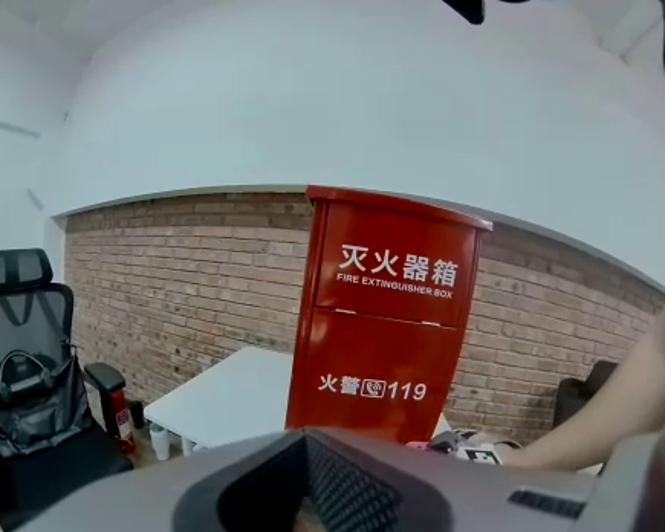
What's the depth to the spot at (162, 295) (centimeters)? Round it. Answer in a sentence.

The distance between the lens and the spot at (162, 295) is 106 centimeters.

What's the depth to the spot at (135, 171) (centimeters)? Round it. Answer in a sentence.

From the viewpoint of this photo, the spot at (135, 171) is 97 centimeters away.

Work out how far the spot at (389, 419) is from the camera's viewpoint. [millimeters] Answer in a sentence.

Measured from the camera, the spot at (389, 419) is 409 millimeters away.

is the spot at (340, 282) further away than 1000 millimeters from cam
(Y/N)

N.

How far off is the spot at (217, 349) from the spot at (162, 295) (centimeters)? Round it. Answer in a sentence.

The distance of the spot at (162, 295) from the spot at (217, 349) is about 45 centimeters.

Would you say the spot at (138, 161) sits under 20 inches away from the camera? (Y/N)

N.

